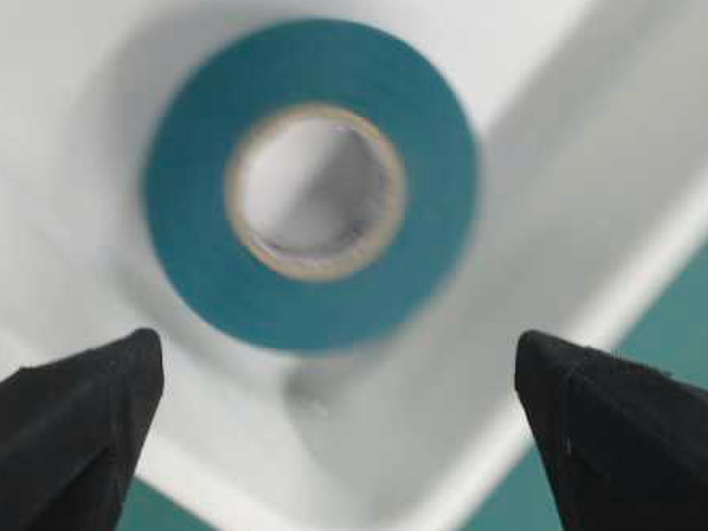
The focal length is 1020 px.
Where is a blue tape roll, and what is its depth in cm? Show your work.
Location: (344, 64)
Opposite edges: (145, 185), (476, 185)
Apparent size = 476 − 145 = 331 px
Real size ≈ 7.0 cm
Depth = focal length × real size / apparent size = 1020 × 7.0 / 331 = 21.6 cm
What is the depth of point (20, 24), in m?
0.214
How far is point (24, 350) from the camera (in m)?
0.194
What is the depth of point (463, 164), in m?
0.217
